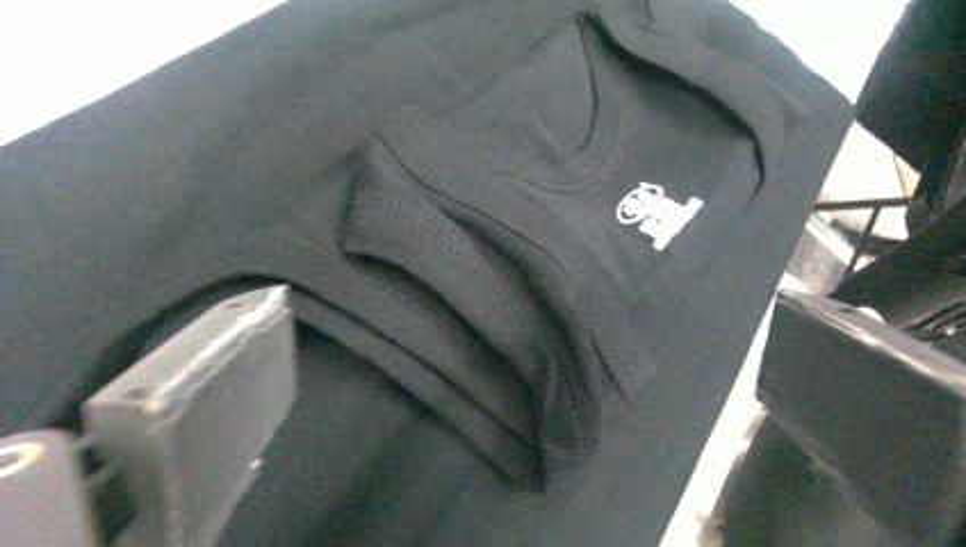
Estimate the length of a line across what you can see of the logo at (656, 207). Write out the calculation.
Physical size ≈ 2.6 cm
Endpoints: (635, 190), (683, 228)
Apparent size = √((683 − 635)² + (228 − 190)²) = 61 px
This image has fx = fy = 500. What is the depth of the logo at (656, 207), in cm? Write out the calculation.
Distance = focal length × physical size ÷ apparent size = 500 × 2.6 ÷ 61 = 21.3 cm
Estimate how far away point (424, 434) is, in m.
0.143
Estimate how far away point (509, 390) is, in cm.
14.9
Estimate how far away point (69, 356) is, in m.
0.124
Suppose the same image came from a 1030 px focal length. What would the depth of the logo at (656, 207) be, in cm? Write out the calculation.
Distance = focal length × physical size ÷ apparent size = 1030 × 2.6 ÷ 61 = 43.9 cm
